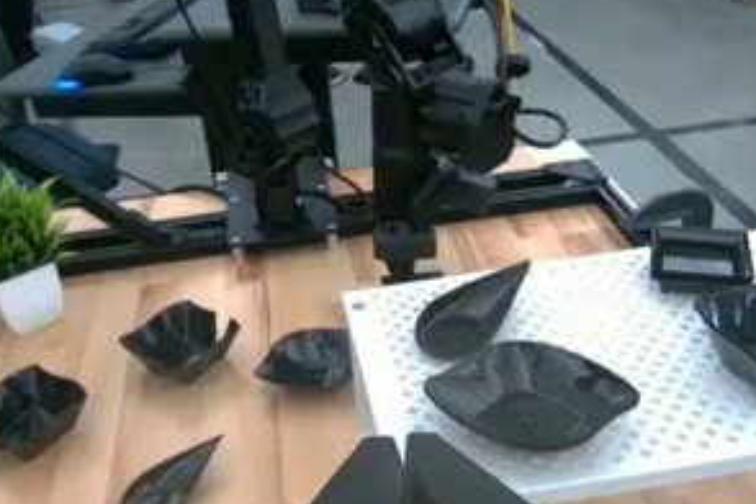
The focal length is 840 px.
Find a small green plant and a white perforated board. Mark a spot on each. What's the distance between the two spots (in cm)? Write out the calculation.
Small green plant: pixel (3, 243), depth ≈ 78.8 cm
White perforated board: pixel (700, 433), depth ≈ 44.6 cm
Gap in the image plane ≈ 52.2 cm
Depth gap = 78.8 − 44.6 = 34.2 cm
Distance = √(gap in the image plane² + depth gap²) = √(52.2² + 34.2²) = 62.4 cm
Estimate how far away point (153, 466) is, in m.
0.65
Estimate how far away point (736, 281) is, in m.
0.54
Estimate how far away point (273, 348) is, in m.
0.74
